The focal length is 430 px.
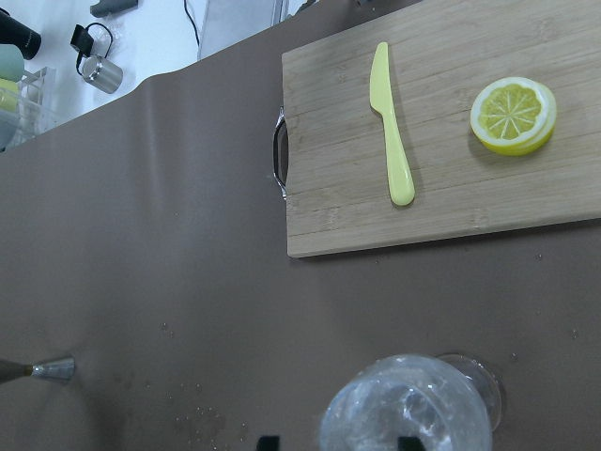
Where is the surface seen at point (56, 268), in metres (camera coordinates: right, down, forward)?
(-0.368, 0.066, 0.652)

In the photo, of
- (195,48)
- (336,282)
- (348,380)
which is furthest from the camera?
(195,48)

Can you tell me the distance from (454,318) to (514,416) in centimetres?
8.5

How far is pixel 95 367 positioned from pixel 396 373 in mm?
496

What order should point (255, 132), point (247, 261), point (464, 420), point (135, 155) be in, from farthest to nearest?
1. point (135, 155)
2. point (255, 132)
3. point (247, 261)
4. point (464, 420)

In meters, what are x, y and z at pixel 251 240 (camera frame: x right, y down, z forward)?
(-0.057, 0.018, 0.490)

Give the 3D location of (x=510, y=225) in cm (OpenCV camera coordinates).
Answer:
(16.9, 0.1, 35.2)

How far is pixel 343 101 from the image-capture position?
0.451 m

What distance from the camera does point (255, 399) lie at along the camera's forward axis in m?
0.445

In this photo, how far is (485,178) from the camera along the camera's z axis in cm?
36.7

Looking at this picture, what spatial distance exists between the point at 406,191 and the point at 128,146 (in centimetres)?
42.9

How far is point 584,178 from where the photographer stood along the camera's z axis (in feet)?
1.091

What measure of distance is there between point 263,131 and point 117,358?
0.340 meters

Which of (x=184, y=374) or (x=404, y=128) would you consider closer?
(x=404, y=128)

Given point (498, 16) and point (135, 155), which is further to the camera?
point (135, 155)

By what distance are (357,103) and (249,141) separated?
5.72 inches

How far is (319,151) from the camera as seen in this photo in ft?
1.481

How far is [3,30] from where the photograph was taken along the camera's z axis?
0.970 meters

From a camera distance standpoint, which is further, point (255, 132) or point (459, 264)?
point (255, 132)

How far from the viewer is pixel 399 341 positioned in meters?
0.388

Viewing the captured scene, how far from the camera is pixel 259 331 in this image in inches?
18.10

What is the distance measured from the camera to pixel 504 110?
35.2 centimetres

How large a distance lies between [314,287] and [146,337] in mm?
236
